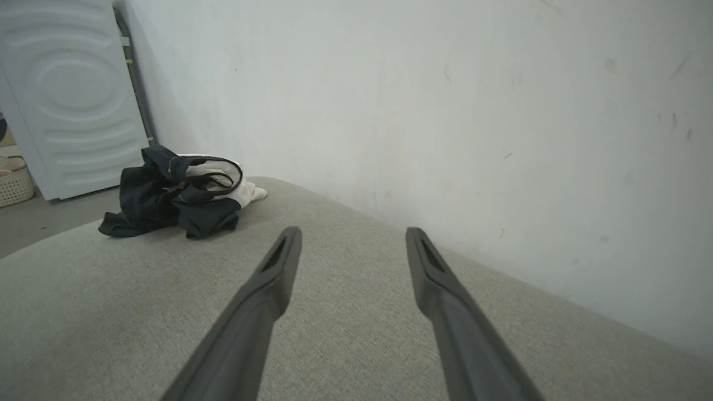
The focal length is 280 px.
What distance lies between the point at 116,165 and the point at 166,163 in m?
1.383

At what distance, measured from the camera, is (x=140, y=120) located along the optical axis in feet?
4.487

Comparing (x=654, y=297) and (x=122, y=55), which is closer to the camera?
(x=654, y=297)

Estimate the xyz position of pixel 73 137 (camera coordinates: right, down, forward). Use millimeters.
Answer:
(-1250, -281, 1190)

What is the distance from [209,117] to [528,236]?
1.054 m

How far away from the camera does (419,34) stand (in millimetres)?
438

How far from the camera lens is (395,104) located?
0.506m

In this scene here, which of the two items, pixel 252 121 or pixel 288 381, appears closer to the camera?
pixel 288 381

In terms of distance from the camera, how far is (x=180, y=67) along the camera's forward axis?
3.341 feet

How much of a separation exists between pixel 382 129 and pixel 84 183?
153.4cm

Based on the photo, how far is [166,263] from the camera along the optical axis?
1.057 feet

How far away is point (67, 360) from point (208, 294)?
4.65 inches

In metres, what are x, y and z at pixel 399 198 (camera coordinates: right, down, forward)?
(0.095, -0.002, 0.572)

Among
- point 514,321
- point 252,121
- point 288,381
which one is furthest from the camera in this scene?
point 252,121

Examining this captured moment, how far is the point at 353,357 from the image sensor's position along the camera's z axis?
8.82 inches

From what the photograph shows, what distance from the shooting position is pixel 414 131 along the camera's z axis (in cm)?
50.0

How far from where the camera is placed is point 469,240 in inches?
19.56

